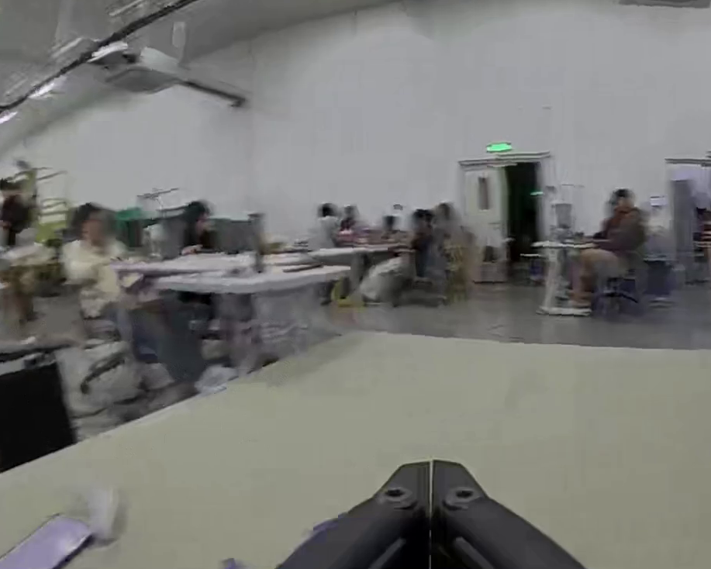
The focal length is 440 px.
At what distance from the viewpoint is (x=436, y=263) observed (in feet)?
16.068

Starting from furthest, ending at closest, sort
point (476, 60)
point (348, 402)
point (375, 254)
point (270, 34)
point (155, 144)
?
point (155, 144), point (270, 34), point (476, 60), point (375, 254), point (348, 402)

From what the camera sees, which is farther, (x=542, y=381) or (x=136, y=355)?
(x=136, y=355)

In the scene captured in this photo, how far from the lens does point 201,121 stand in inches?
368.81

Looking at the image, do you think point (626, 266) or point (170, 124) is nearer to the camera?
point (626, 266)

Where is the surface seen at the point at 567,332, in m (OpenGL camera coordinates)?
(1.815, -0.432, -3.485)

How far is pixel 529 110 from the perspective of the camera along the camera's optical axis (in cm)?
641.2

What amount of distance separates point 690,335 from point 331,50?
25.241 feet

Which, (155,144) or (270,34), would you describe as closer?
(270,34)

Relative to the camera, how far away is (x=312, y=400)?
3.233 ft

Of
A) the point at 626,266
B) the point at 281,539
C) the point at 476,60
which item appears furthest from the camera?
the point at 476,60

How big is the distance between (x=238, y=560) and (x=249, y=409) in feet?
1.605

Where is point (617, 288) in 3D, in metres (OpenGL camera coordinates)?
(2.857, -0.063, -4.261)

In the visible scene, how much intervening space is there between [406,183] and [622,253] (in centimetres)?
441.3

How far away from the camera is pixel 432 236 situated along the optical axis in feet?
15.875

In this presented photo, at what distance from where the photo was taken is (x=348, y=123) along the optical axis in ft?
25.606

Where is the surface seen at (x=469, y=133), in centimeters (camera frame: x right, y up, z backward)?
(185.3, 252.6, -689.7)

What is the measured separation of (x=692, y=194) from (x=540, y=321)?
165.46 inches

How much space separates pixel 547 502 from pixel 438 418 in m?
0.341

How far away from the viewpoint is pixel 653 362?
1.057 metres

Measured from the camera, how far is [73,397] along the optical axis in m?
2.257

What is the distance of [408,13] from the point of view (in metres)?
6.198

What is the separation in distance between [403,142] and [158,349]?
20.206ft
